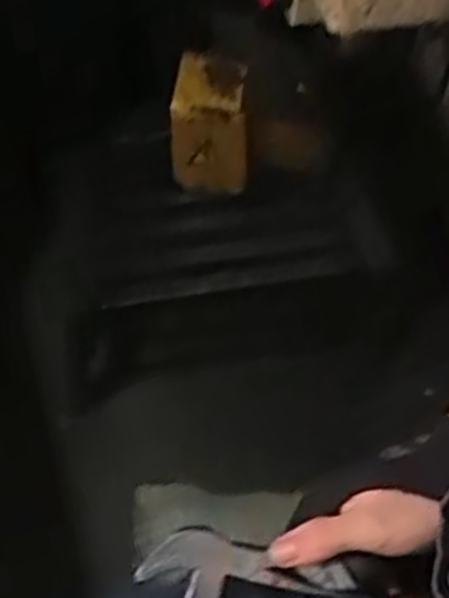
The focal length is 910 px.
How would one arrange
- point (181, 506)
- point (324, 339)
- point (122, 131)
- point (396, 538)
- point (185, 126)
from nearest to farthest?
point (396, 538) < point (181, 506) < point (185, 126) < point (324, 339) < point (122, 131)

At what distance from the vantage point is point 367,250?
1.402 meters

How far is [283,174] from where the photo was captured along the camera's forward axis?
4.491 feet

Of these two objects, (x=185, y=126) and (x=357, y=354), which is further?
(x=357, y=354)

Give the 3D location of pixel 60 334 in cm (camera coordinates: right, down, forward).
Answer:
(-24.0, 5.3, 132.9)

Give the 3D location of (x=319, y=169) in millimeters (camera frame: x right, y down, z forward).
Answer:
(137, -187, 1385)

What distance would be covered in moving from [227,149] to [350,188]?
8.22 inches

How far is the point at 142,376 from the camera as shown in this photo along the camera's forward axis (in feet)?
4.477

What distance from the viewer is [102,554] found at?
135.1cm

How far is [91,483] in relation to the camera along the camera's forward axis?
1358 millimetres

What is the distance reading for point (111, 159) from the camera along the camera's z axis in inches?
63.66

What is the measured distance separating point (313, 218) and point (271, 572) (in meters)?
0.936

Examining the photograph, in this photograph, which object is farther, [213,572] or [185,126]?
[185,126]

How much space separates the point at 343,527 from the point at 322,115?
0.967 m

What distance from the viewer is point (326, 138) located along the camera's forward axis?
54.36 inches

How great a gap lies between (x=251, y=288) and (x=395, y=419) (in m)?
0.330

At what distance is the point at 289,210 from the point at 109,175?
40.3 cm

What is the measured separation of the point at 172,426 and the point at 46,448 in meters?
0.198

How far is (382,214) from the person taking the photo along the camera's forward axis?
141.0 centimetres

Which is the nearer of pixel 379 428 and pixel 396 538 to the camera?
pixel 396 538

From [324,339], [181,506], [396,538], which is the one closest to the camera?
[396,538]

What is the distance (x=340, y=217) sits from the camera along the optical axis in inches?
54.92

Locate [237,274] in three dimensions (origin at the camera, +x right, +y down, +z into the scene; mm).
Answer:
(18, -34, 1346)
